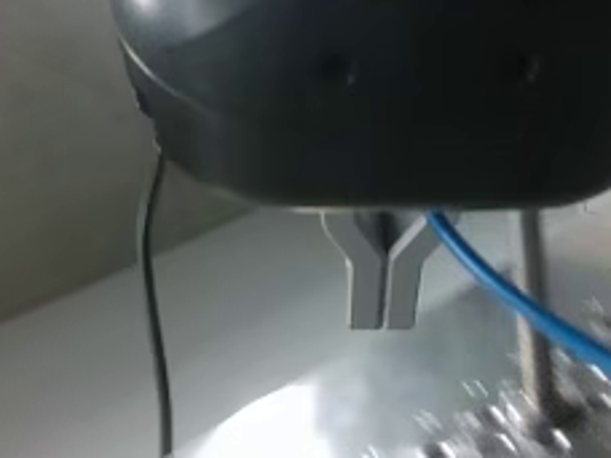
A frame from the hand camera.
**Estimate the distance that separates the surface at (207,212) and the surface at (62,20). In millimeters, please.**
754 mm.

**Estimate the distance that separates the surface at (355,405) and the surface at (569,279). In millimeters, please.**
99 mm.

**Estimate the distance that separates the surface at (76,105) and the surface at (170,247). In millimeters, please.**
537 mm.

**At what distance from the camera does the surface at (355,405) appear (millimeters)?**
233 mm.

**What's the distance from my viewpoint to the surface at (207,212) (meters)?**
2.740 m.

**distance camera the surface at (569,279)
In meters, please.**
0.283 m.

